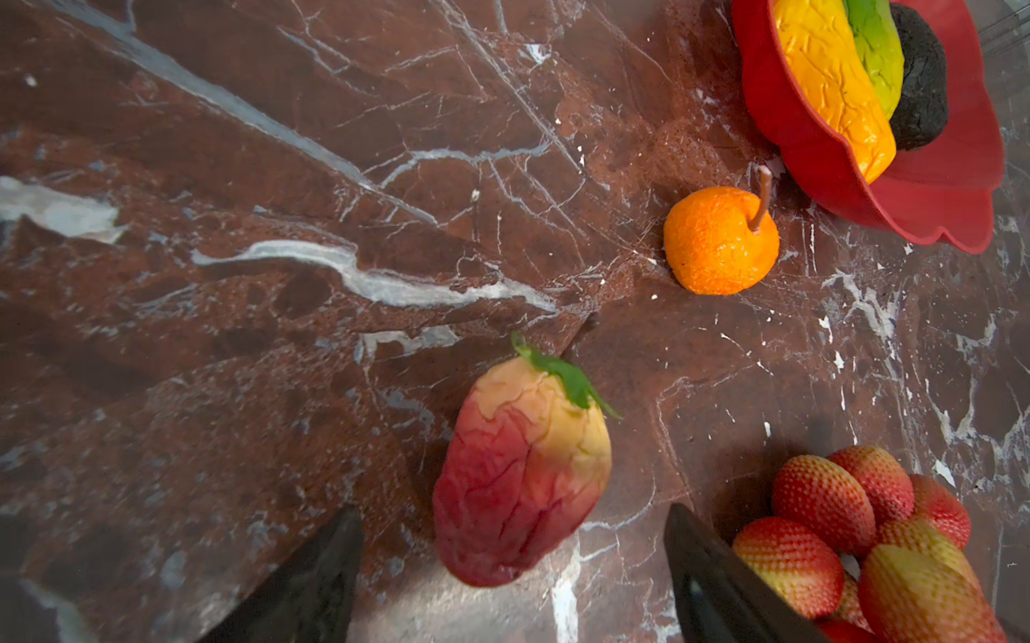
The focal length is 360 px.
**Which of the orange tangerine near (719, 243) or the red-yellow apple near (521, 472) could the wrist camera touch with a longer straight move?**
the orange tangerine

**If the wrist camera were aimed at the orange tangerine near (719, 243), which way should it pan to aim at the red-yellow apple near (521, 472), right or left?**
left

**Splitting the image with a vertical line between the red-yellow apple near (521, 472) and the orange tangerine near (719, 243), is the orange tangerine near (719, 243) in the left or right part?**
right

**If the image is read out row by row starting from the top, is the orange tangerine near (719, 243) reached after the red-yellow apple near (521, 472)?**
no

**With fake shallow focus locked on the nearest part of the scene, which of the orange tangerine near (719, 243) or the red-yellow apple near (521, 472) would look crisper?**
the red-yellow apple

